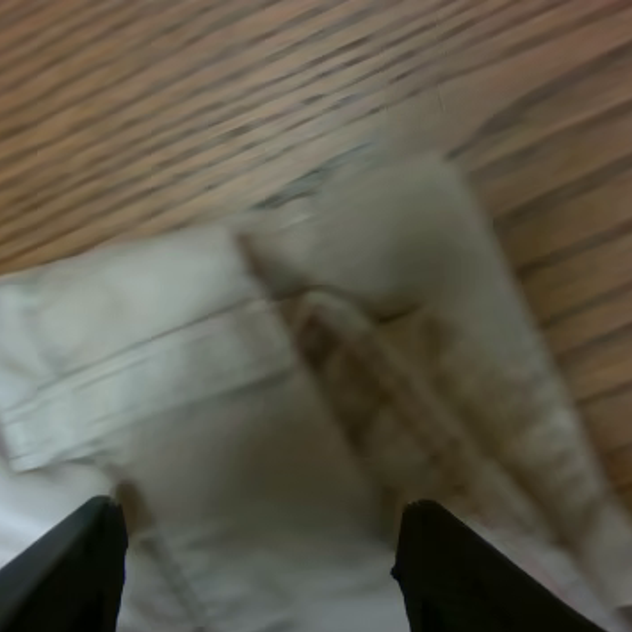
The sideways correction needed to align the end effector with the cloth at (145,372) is 27 mm to the left.
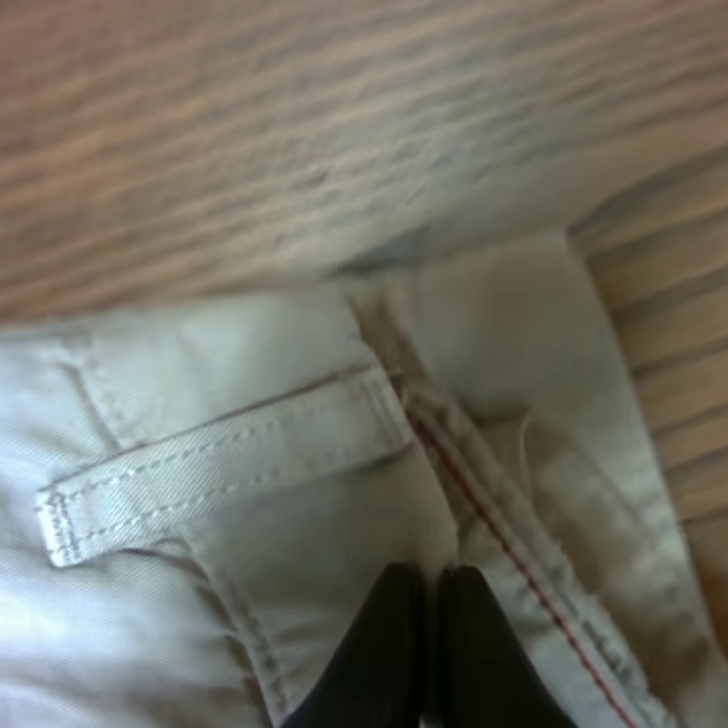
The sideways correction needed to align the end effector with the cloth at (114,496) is 58 mm to the left.
